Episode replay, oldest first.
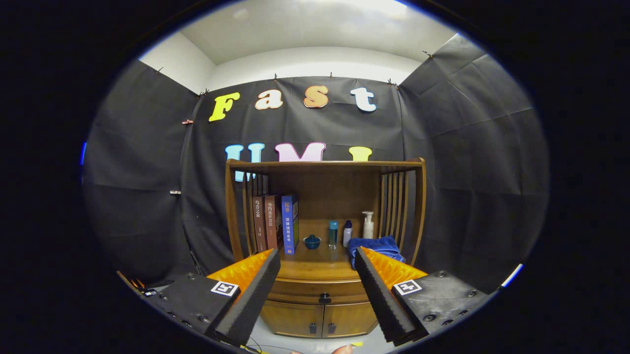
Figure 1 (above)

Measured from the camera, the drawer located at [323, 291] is 38 cm away.
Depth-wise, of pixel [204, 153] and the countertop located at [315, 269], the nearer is the countertop located at [315, 269].
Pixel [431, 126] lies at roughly 83 cm from the camera.
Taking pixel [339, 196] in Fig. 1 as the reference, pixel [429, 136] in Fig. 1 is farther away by 12 cm.
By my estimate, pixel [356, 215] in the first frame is 74 cm from the camera.
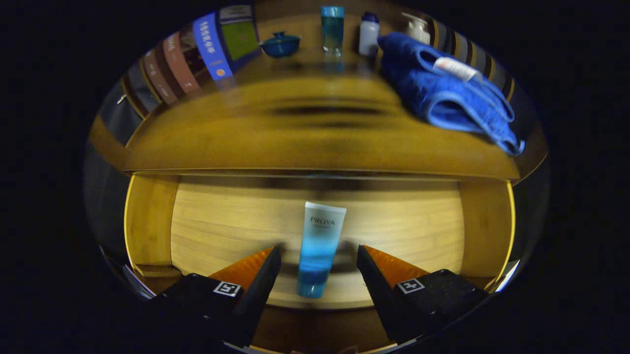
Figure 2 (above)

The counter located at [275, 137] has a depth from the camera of 10 cm.
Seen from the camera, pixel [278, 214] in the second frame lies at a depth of 18 cm.
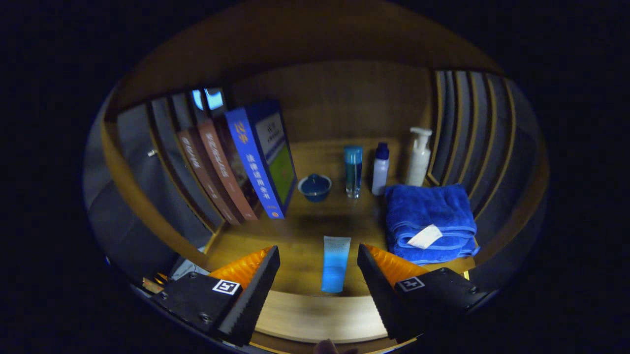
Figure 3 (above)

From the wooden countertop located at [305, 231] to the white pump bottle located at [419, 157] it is 30 cm.
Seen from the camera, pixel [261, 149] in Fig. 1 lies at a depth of 105 cm.
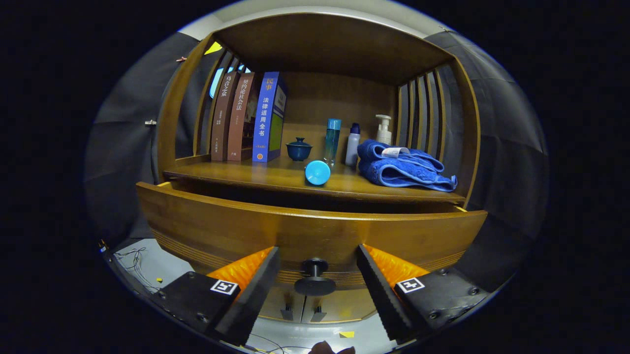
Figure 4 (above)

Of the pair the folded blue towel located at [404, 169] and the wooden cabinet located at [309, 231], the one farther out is the folded blue towel.
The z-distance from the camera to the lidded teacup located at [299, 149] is 39 cm.
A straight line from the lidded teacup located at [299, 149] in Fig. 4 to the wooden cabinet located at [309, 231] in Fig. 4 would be 30 cm long.
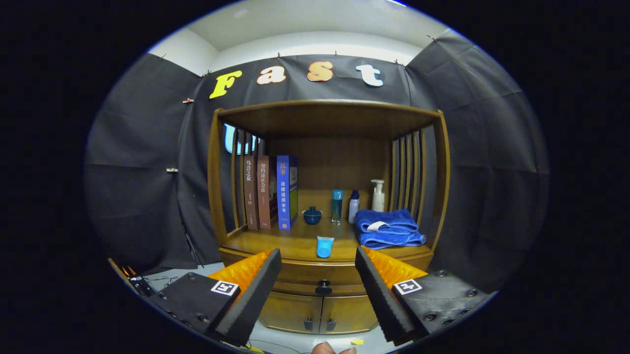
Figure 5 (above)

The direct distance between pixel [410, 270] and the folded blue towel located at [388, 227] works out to 32 cm.
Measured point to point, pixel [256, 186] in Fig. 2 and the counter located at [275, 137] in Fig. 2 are 12 cm apart.
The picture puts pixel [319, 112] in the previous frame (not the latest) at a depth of 48 cm.
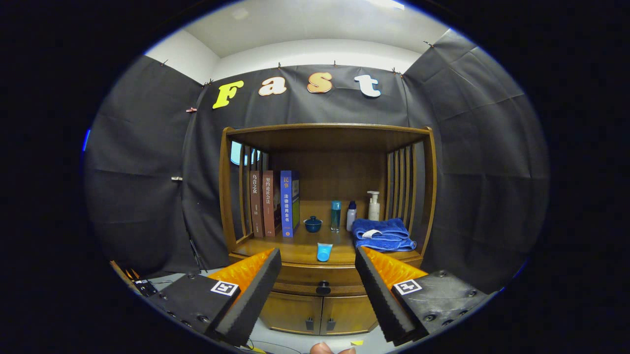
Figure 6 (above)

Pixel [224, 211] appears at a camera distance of 37 cm.
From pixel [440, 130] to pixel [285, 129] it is 98 cm.
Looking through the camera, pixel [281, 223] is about 61 cm away.
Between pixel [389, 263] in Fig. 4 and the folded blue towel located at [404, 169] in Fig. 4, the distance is 19 cm.
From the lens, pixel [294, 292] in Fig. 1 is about 39 cm away.
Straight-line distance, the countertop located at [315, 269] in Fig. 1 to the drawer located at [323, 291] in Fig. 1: 10 cm.
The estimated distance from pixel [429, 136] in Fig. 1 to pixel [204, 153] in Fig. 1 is 169 cm.
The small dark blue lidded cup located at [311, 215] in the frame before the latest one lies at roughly 53 cm from the camera.
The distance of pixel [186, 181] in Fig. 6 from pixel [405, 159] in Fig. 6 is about 146 cm.
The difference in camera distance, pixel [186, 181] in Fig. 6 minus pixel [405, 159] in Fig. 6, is 49 cm.
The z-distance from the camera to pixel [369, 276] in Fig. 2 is 9 cm.
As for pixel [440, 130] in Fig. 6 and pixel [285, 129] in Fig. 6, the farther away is pixel [440, 130] in Fig. 6.
